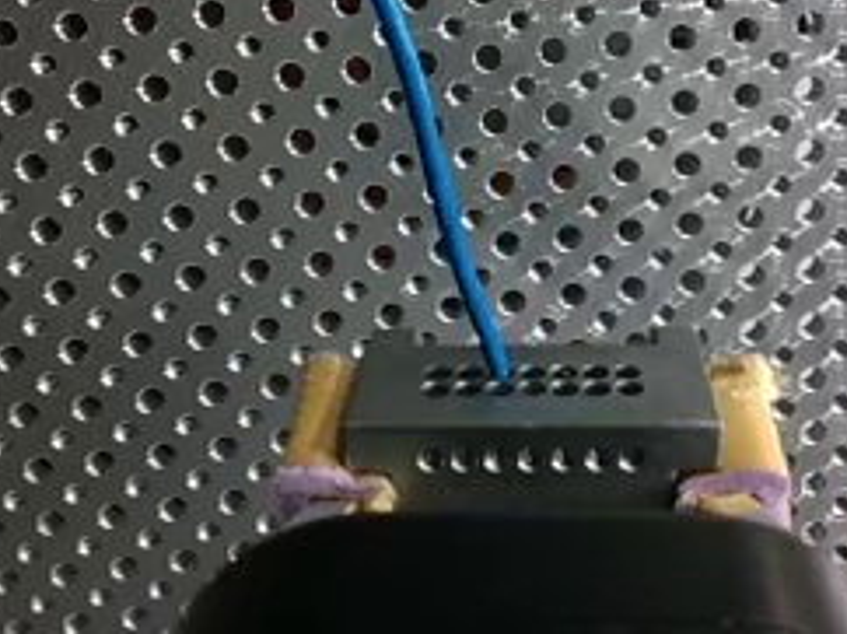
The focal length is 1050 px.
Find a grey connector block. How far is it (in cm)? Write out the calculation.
Pixel: (575, 436)
Opposite edges: (347, 423), (715, 419)
Size in the image = √((715 - 347)² + (423 - 419)²) = 368 px
Physical size ≈ 3.5 cm
Distance = focal length · physical size / size in the image = 1050 · 3.5 / 368 = 10.0 cm
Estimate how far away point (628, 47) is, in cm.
31.5
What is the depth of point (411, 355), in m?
0.109
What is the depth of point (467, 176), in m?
0.319
